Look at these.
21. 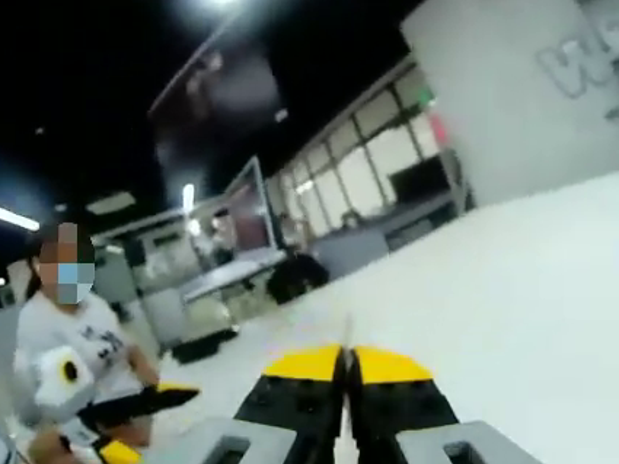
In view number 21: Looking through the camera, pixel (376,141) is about 4.12 m away.
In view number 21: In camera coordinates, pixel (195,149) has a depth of 0.87 m.
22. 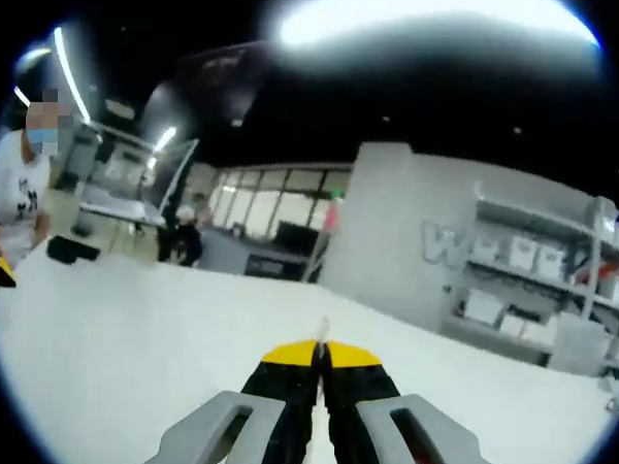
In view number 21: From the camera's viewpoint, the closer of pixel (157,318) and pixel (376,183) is pixel (157,318).
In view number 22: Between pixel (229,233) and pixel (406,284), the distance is 2.13 m.
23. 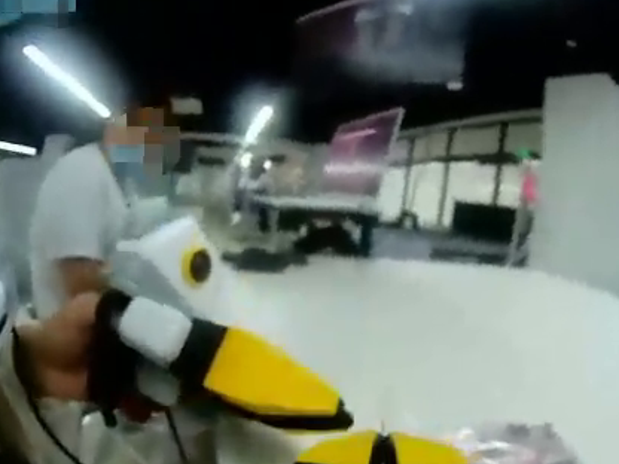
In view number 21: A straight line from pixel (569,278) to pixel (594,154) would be 2.20 m long.
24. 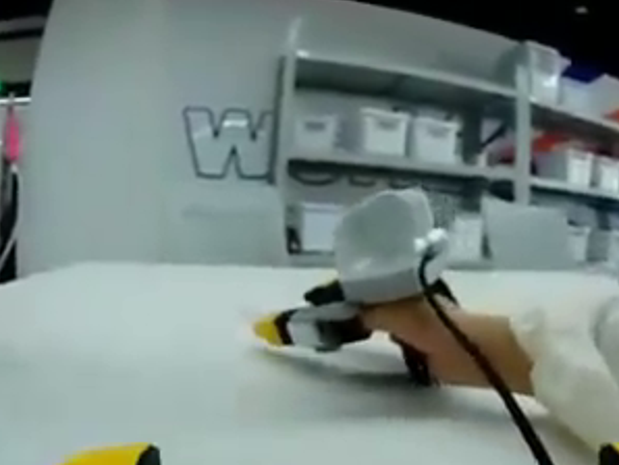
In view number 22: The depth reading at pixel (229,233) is 2.53 m.
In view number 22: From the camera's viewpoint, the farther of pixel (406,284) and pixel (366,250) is pixel (366,250).
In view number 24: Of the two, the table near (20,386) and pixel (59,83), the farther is pixel (59,83).
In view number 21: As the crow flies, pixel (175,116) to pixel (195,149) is 0.16 m.
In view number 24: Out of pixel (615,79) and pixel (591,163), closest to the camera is pixel (591,163).
